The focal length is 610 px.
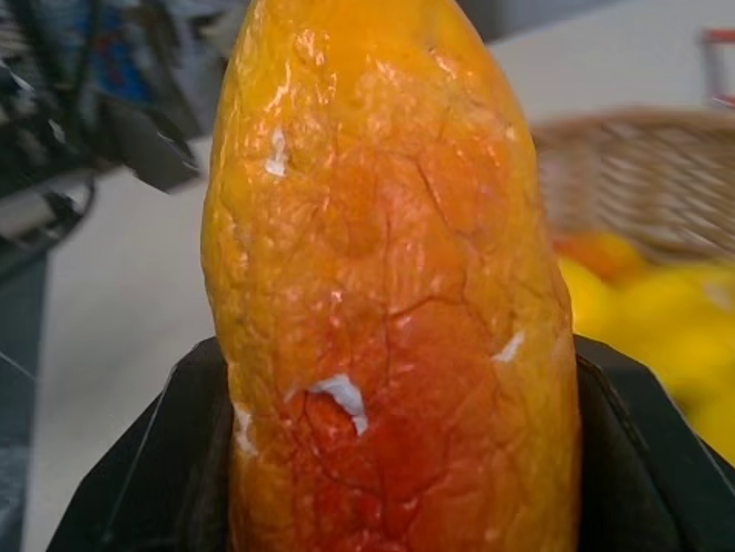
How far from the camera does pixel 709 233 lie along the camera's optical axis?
0.898 ft

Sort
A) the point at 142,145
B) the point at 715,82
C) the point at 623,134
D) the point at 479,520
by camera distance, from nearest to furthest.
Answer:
the point at 479,520
the point at 142,145
the point at 623,134
the point at 715,82

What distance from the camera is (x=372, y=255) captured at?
0.199 feet

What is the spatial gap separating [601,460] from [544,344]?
1.4cm

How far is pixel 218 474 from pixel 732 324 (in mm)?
215

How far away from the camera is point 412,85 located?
65 mm

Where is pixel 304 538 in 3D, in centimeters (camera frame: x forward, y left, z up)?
(5.9, 0.6, -2.6)

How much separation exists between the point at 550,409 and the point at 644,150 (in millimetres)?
236

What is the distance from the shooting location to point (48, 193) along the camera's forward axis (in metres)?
0.20

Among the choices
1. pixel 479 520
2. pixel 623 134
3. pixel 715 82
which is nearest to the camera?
pixel 479 520

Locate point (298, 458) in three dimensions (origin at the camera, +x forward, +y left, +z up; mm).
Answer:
(59, 7, -18)

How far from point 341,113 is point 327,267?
0.054ft

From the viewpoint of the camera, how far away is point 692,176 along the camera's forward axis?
0.872 ft

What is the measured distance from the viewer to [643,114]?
258 mm

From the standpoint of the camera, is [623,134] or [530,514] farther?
[623,134]

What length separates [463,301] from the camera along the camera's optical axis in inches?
2.40

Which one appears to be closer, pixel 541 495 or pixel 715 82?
pixel 541 495

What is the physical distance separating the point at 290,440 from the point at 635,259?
23.8 centimetres

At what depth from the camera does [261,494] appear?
0.06 m

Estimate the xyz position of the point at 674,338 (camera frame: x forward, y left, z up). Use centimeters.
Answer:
(21.8, -10.9, -2.2)

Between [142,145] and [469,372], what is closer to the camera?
[469,372]

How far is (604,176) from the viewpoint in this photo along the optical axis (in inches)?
10.87
